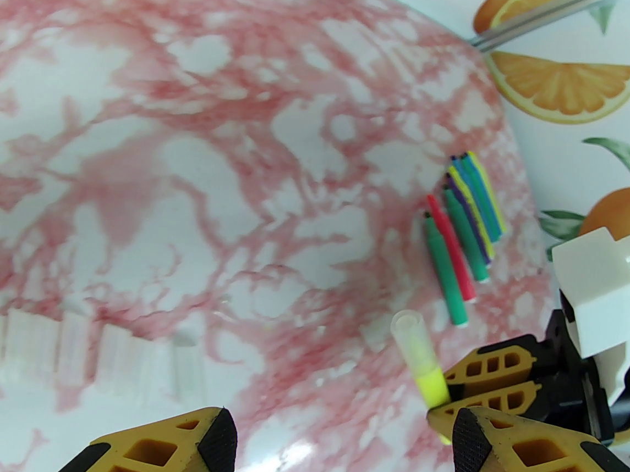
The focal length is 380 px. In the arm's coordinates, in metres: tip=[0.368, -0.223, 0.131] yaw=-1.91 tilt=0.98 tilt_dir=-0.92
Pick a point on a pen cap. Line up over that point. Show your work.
Pen cap: pixel (409, 331)
Where the gripper would land: (180, 378)
Offset right in the picture ≈ 0.073 m
Offset up in the picture ≈ 0.027 m
Picture right, in the arm's axes = (cos(yaw), sin(yaw)) = (cos(-1.91), sin(-1.91)) = (-0.333, -0.943)
Picture up, in the arm's axes = (-sin(yaw), cos(yaw)) = (0.943, -0.333)
Move = offset right · picture right + offset up · picture up = 0.073 · (-0.333, -0.943) + 0.027 · (0.943, -0.333) = (0.001, -0.078) m
Target = tip + move = (0.368, -0.223) + (0.001, -0.078) = (0.369, -0.301) m
Distance to move = √(0.001² + (-0.078)²) = 0.078 m
Lined up already (within 0.02 m)? 0.078 ≥ 0.02, so no
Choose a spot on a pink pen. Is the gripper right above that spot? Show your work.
Pink pen: pixel (441, 218)
Where the gripper would land: (180, 378)
Offset right in the picture ≈ 0.240 m
Offset up in the picture ≈ 0.146 m
Picture right, in the arm's axes = (cos(yaw), sin(yaw)) = (cos(-1.91), sin(-1.91)) = (-0.333, -0.943)
Picture up, in the arm's axes = (-sin(yaw), cos(yaw)) = (0.943, -0.333)
Move = offset right · picture right + offset up · picture up = 0.240 · (-0.333, -0.943) + 0.146 · (0.943, -0.333) = (0.058, -0.275) m
Target = tip + move = (0.368, -0.223) + (0.058, -0.275) = (0.426, -0.498) m
Distance to move = √(0.058² + (-0.275)²) = 0.281 m
Lined up (within 0.02 m)? 0.281 ≥ 0.02, so no
